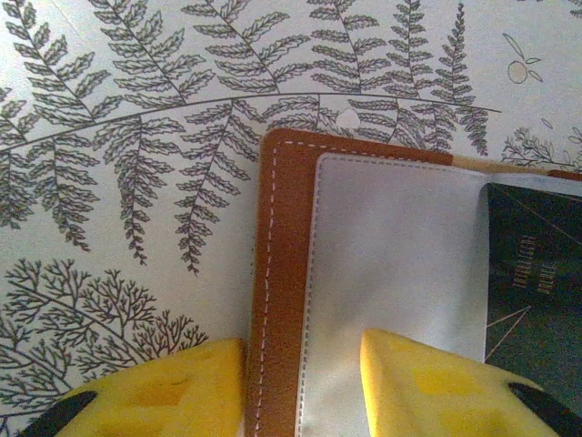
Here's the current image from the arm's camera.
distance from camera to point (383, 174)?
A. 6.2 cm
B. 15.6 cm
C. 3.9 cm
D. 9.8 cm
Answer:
D.
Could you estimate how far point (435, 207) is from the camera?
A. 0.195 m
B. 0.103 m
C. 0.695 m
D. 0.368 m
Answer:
B.
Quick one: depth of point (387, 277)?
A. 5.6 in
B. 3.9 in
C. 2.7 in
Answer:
B.
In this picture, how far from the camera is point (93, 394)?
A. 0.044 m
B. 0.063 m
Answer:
B.
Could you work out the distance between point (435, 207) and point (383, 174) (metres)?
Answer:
0.019 m
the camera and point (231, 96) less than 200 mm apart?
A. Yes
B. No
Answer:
A.
